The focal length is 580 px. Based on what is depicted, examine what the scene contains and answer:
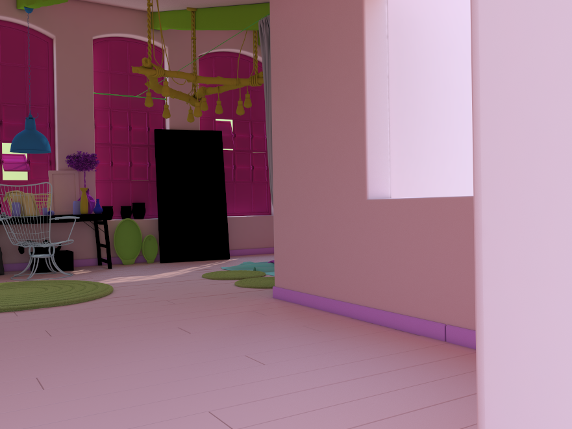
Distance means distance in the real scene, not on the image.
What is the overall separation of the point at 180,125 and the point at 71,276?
3.35 m

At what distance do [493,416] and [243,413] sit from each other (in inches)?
76.9

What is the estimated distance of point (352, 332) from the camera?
400 cm

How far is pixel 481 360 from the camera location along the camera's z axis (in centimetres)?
71

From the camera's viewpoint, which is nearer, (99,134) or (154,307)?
(154,307)

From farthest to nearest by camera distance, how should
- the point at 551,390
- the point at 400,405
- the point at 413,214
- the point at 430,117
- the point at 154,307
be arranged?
the point at 154,307 → the point at 430,117 → the point at 413,214 → the point at 400,405 → the point at 551,390

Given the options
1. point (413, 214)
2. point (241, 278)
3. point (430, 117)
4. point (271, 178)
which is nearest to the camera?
point (413, 214)

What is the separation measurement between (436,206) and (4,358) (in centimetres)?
284

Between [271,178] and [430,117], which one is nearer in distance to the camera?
[430,117]

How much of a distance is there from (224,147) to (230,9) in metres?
3.64

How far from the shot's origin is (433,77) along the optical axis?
4.81m

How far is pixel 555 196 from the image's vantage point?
615 mm

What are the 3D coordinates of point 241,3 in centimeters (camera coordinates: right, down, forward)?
(-51, -243, 662)

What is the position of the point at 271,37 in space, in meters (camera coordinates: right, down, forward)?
(-0.14, -1.69, 5.50)

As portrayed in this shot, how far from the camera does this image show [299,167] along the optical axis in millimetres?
5129

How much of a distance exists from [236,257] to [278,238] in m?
4.55

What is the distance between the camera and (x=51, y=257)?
7.65 metres

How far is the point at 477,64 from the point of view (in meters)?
0.70

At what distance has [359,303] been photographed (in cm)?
445

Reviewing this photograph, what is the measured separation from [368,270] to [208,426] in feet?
7.38

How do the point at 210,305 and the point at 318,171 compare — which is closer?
the point at 318,171

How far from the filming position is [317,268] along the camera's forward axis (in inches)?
194

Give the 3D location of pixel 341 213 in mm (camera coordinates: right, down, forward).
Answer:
(443, -6, 4620)
